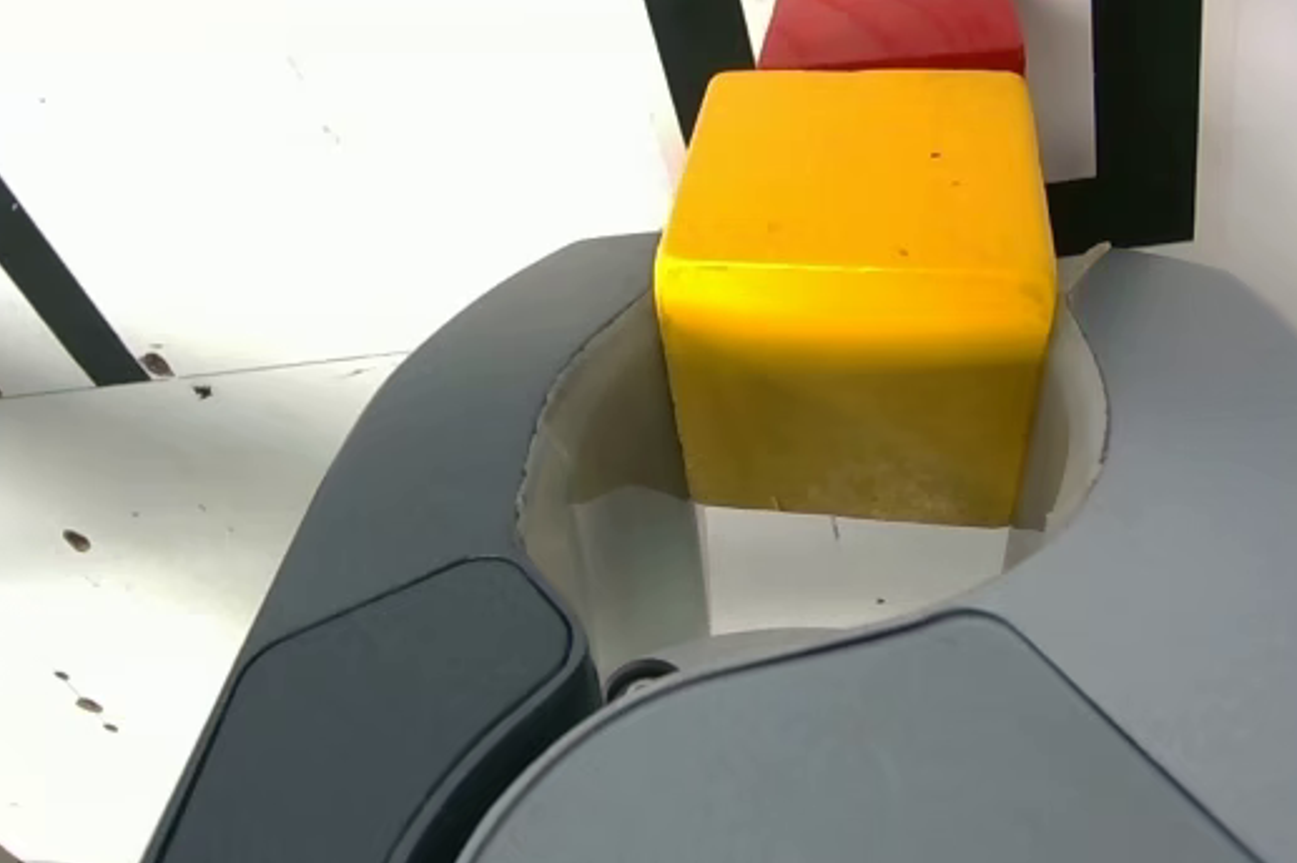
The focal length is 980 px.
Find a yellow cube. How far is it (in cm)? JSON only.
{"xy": [859, 287], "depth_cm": 9.6}
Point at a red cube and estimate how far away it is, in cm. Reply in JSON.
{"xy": [889, 18], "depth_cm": 16.0}
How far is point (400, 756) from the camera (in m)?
0.06
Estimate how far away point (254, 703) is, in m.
0.07
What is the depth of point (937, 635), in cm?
6.2
